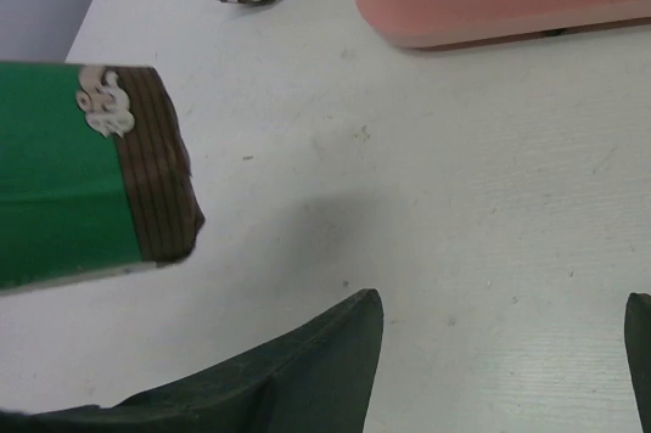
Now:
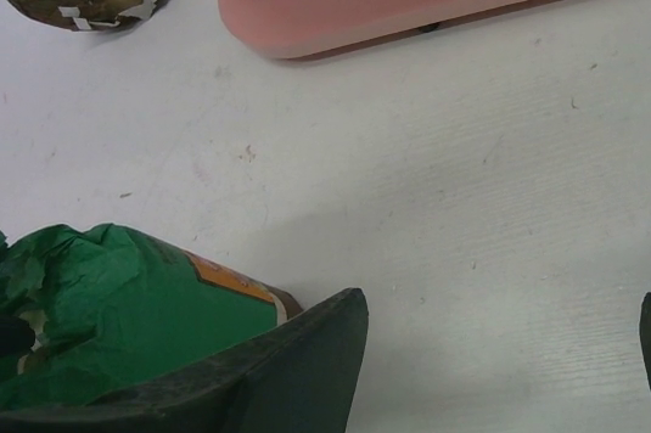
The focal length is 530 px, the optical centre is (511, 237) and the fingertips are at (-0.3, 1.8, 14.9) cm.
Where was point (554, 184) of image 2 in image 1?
out of view
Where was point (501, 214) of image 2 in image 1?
[605, 227]
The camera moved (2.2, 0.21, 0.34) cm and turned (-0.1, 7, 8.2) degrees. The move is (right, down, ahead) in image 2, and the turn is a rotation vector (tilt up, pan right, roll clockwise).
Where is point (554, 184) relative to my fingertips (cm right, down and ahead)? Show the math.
Same point in image 1: out of view, so can't triangulate
Depth by eye ~ 31.5 cm
Right of the camera = (x - centre x) * depth / focal length = (554 - 511) * 31.5 / 530 = 2.6 cm
Down from the camera = (y - centre y) * depth / focal length = (184 - 237) * 31.5 / 530 = -3.1 cm
Offset = (right, down, depth) - fingertips = (2.6, -3.1, 31.5) - (-0.3, 1.8, 14.9) = (2.9, -4.9, 16.6) cm
Would the fingertips close on that exact spot? no
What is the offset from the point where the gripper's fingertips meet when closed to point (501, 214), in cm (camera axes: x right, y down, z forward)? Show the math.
Same point in image 1: (605, 227)
Lens distortion: small
With the camera's turn undone = (605, 227) rotated by (0.1, -7, -8.2) degrees = (537, 218)
Parallax in x = 537 - 501 = 36 px
Pixels from centre = 537 - 511 = 26 px
Depth = (focal length * move right - pixels from centre * move ahead) / parallax = (530 * 2.2 - 26 * 0.34) / 36 = (1166 - 8.84) / 36 = 1157.16 / 36 = 32.1 cm
Right of the camera = (x - centre x) * depth / focal length = (501 - 511) * 32.1 / 530 = -0.6 cm
Down from the camera = (y - centre y) * depth / focal length = (214 - 237) * 32.1 / 530 = -1.4 cm
Offset = (right, down, depth) - fingertips = (-0.6, -1.4, 32.1) - (-0.3, 1.8, 14.9) = (-0.3, -3.2, 17.2) cm
Would the fingertips close on that exact spot? no
